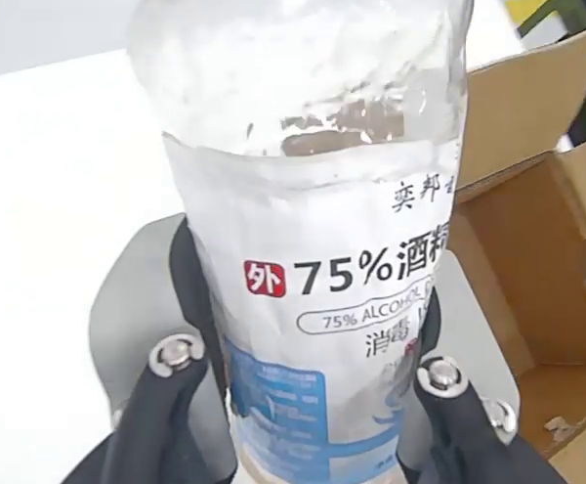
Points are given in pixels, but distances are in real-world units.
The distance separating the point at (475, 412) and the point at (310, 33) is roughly 3 inches.
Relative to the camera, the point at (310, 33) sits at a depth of 3 inches.
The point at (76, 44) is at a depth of 44 inches.
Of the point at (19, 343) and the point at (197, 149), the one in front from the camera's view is the point at (197, 149).
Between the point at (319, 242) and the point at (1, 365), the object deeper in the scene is the point at (1, 365).
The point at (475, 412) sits 3 inches from the camera.
